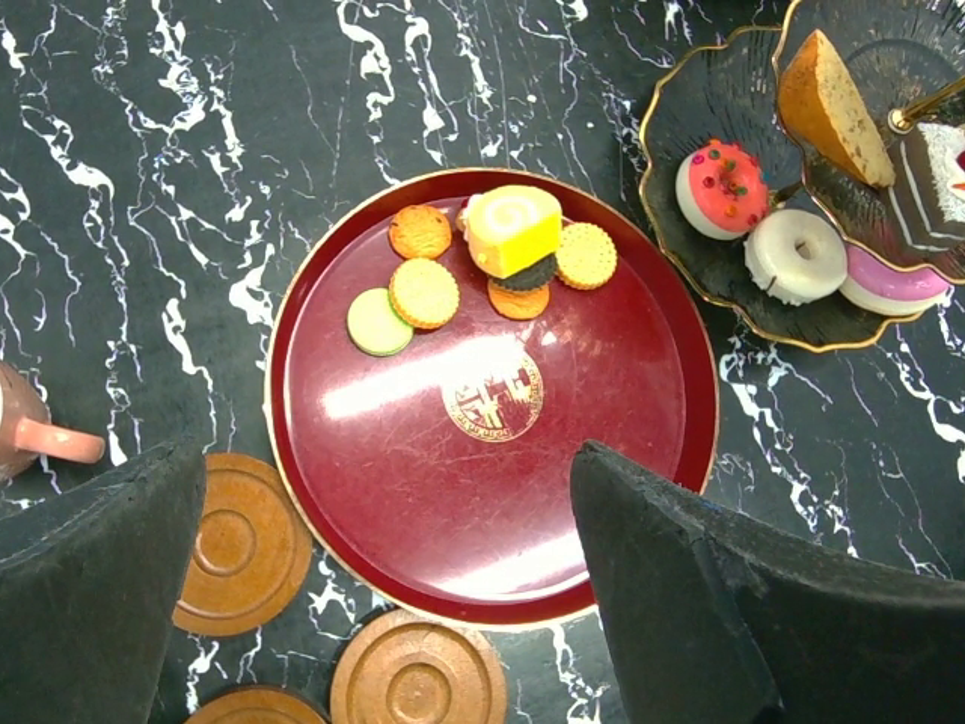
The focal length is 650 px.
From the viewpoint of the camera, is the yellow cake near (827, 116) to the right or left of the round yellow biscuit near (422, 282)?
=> Right.
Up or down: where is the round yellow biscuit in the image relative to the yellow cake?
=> Down.
